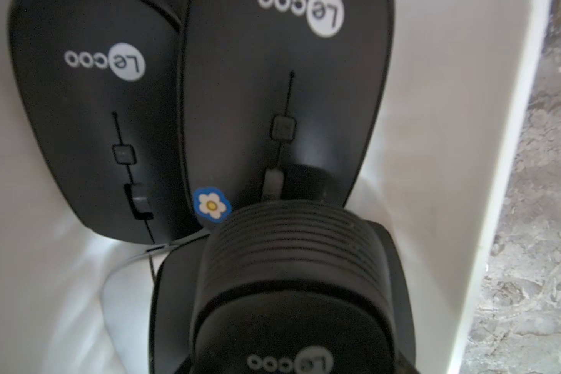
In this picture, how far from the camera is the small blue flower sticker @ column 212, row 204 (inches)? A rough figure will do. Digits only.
3

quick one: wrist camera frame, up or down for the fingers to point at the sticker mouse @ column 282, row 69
up

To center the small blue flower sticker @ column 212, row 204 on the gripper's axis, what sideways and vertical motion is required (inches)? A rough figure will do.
1 to the left, 2 up

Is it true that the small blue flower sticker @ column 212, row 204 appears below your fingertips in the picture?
no

